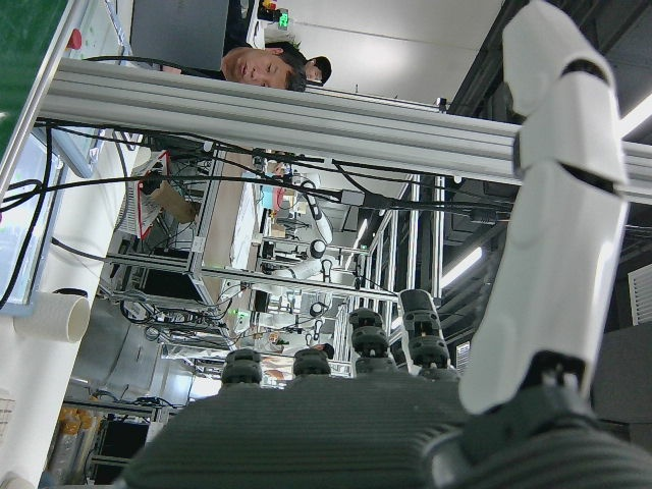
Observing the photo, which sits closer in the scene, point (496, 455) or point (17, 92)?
point (496, 455)

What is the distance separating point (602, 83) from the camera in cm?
8.5

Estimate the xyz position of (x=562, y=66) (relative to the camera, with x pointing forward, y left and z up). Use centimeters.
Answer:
(8.5, -4.3, 3.3)

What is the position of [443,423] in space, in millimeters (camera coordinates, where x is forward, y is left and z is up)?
(91, -22, -34)

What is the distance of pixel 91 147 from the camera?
0.788 metres

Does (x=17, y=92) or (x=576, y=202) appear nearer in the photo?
(x=576, y=202)

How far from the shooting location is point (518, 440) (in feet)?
0.237

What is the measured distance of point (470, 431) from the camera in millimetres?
82

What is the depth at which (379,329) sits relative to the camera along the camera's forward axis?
0.702 ft

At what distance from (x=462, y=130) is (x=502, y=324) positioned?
0.465 metres

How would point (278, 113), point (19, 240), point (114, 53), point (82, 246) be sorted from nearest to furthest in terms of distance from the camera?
point (278, 113) → point (19, 240) → point (114, 53) → point (82, 246)

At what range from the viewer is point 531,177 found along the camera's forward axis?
0.273 feet

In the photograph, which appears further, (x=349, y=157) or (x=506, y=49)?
(x=349, y=157)

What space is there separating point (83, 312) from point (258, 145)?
57.3 cm

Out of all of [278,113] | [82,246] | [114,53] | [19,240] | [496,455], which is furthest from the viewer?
[82,246]

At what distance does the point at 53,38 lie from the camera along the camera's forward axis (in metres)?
0.342

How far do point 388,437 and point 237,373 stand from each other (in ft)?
0.442

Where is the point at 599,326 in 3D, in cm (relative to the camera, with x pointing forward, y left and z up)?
(7.3, -4.2, -1.2)

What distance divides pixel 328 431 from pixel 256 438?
0.044 feet

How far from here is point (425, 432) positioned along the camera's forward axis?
0.289ft

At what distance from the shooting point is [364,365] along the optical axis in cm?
19.4

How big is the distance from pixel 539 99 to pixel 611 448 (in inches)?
2.35
